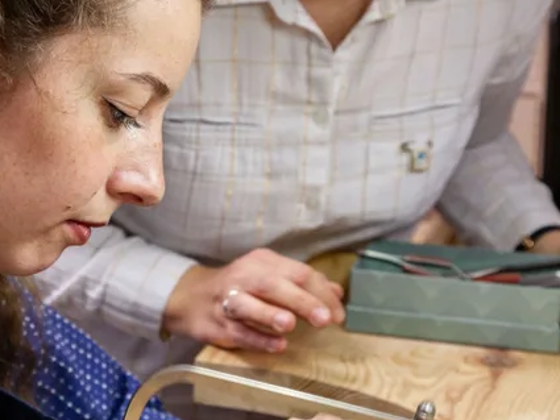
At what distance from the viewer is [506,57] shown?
5.91ft

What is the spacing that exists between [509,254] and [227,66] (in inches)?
15.2

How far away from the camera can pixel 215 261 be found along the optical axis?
1.65 m

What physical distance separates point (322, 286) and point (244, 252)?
0.72 feet

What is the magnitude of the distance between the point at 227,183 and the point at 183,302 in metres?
0.17

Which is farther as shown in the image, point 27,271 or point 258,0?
point 258,0

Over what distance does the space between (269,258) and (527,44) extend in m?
0.57

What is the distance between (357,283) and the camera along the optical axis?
1.44m

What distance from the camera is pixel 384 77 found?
1.63 meters

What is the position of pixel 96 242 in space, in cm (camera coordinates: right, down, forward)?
(-22, 4, 156)

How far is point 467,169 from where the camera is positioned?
6.20ft

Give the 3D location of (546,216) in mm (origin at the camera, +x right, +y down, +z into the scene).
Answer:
(356, 10, 1816)

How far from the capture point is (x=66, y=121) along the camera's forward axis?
0.94 m

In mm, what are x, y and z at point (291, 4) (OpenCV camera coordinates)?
(13, -234, 1536)

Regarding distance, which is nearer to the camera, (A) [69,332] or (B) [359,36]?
(A) [69,332]

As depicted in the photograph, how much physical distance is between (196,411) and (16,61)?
77cm

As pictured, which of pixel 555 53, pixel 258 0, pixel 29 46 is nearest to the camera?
pixel 29 46

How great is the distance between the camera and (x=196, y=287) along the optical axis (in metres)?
1.47

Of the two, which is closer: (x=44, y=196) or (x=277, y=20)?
(x=44, y=196)

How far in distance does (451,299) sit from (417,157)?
0.30m

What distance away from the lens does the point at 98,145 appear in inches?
37.9

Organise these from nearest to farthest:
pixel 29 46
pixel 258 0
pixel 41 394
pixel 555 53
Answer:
1. pixel 29 46
2. pixel 41 394
3. pixel 258 0
4. pixel 555 53

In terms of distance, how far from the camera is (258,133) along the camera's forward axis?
1576 millimetres
